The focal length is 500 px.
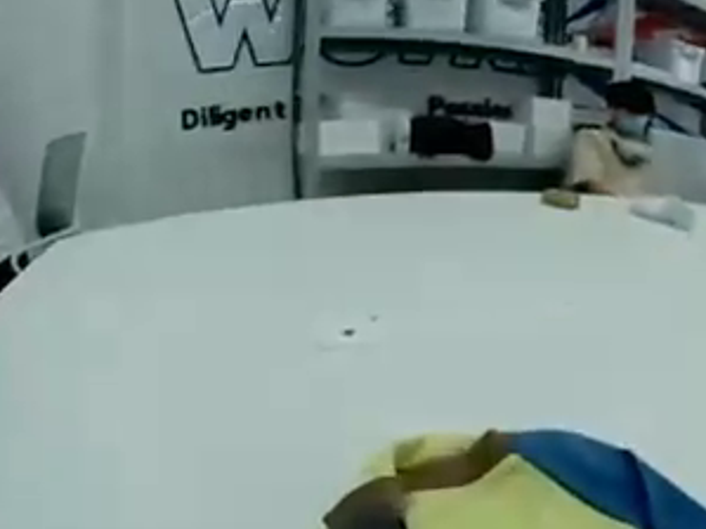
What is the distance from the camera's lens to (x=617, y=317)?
1.469 ft

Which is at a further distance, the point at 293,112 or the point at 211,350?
the point at 293,112

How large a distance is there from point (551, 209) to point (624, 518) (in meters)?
0.80

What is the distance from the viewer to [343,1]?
1.88 meters

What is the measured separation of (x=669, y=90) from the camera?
2.61m

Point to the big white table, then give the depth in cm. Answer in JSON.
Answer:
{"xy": [258, 407], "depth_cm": 32.8}

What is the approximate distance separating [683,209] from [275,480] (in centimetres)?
95.7

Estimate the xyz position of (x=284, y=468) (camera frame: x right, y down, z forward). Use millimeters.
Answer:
(-41, 113, 267)

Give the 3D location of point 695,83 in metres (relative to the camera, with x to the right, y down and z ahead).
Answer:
(1.904, -1.207, 2.338)

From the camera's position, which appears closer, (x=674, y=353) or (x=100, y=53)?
(x=674, y=353)

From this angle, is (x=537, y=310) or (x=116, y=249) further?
(x=116, y=249)

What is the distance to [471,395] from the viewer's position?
12.95 inches

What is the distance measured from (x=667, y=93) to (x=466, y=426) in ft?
11.16

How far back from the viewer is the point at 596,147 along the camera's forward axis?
1.99m

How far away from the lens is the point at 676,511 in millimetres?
198

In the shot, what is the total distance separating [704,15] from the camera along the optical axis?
2.21m

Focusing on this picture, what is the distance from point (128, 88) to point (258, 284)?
7.183 feet

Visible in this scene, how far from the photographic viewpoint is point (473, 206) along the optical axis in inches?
36.09
